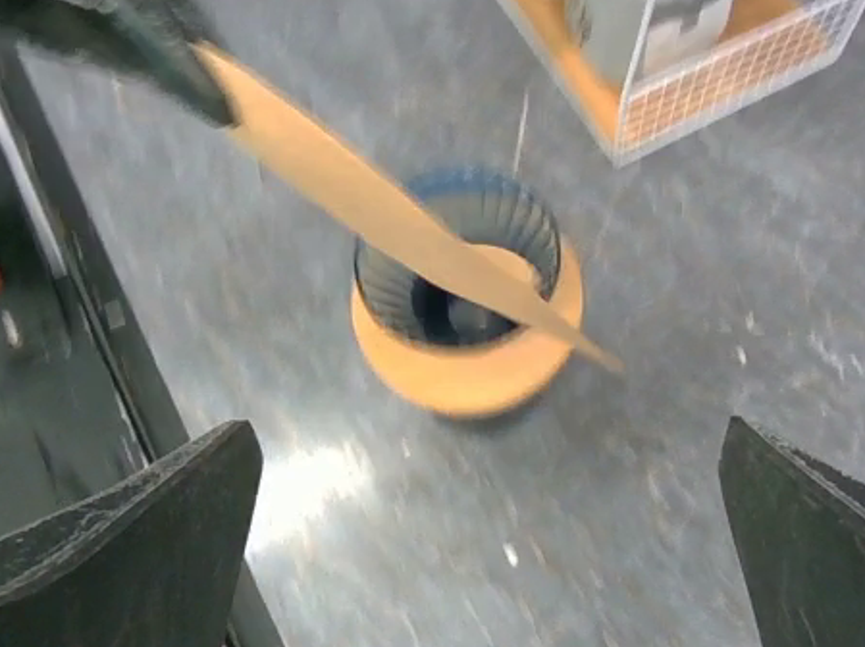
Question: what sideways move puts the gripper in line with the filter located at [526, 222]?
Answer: Should be 1.7 cm right.

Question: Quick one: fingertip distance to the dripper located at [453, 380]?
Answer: About 26.5 cm.

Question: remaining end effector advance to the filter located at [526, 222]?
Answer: About 22.1 cm along the axis.

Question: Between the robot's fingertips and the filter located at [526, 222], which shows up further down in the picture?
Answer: The robot's fingertips are further down in the picture.

